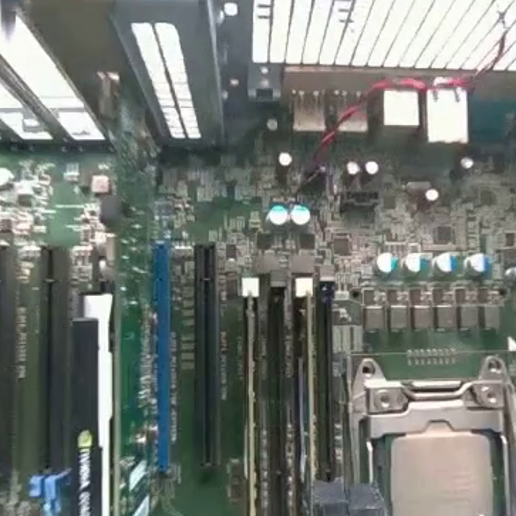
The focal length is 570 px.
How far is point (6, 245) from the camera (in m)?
0.22
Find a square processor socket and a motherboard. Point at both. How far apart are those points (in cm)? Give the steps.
Square processor socket: at (442, 468), depth: about 23.3 cm
Motherboard: at (132, 348), depth: about 18.7 cm
Gap in the image plane: about 12.6 cm
Depth gap = 23.3 - 18.7 = 4.6 cm
Straight-line distance = sqrt(gap in the image plane^2 + depth gap^2) = sqrt(12.6^2 + 4.6^2) = 13.4 cm
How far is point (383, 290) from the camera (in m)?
0.24
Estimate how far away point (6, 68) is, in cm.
17.2
